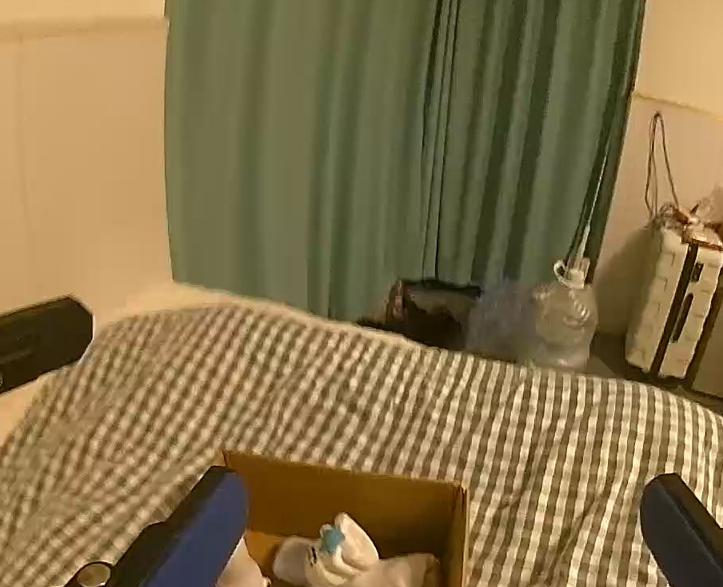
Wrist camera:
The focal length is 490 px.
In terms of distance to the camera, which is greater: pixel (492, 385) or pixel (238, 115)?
Pixel (238, 115).

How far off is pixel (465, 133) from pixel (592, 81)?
65 centimetres.

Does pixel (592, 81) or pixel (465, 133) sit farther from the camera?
Pixel (465, 133).

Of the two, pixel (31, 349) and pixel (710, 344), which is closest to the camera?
Pixel (31, 349).

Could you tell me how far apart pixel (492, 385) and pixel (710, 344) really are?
158 centimetres.

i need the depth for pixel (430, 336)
209 centimetres.

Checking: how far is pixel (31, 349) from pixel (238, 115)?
120 centimetres.

